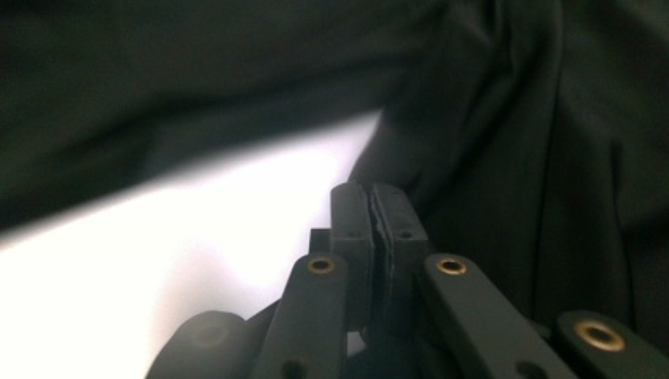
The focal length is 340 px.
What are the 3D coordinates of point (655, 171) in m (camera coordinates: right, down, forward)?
(0.119, -0.007, 0.126)

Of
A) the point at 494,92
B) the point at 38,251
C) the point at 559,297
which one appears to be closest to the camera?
the point at 559,297

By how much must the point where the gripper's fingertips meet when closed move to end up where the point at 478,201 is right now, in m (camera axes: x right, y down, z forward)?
(0.045, -0.002, 0.016)

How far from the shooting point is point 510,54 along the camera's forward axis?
0.546 ft

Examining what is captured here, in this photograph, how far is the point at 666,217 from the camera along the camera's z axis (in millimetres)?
111

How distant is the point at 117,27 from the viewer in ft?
0.60

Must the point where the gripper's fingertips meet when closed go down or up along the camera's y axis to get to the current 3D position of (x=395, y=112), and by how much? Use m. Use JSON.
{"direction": "up", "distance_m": 0.041}

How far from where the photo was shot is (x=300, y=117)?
0.15m

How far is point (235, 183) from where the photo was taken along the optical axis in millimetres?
140

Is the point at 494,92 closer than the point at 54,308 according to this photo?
No

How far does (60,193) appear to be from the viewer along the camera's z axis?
13.6 centimetres

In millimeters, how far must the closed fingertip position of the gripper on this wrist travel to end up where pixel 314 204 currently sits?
30

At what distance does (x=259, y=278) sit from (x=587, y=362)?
0.322 ft

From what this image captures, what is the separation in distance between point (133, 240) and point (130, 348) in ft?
0.12

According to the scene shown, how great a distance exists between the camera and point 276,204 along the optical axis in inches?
5.38

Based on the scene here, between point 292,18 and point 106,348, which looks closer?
point 106,348

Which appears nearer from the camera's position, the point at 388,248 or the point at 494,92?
the point at 388,248

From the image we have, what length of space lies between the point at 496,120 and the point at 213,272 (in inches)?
5.22

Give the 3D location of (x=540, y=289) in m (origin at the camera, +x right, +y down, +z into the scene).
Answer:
(0.067, 0.032, 0.110)

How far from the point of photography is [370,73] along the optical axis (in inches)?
6.39

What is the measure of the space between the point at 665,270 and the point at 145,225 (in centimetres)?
17.6

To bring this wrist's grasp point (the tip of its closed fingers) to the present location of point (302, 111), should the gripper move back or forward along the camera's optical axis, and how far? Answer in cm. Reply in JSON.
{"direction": "forward", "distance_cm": 4.3}

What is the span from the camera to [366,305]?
81 millimetres

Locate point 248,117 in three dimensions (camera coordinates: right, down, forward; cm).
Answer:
(-3.7, -3.1, 14.9)

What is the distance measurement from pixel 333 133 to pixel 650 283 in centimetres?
12.0

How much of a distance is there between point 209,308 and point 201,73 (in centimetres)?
10.7

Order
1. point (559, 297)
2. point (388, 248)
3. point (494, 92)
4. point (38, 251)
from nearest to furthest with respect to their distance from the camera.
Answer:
point (388, 248) < point (559, 297) < point (38, 251) < point (494, 92)
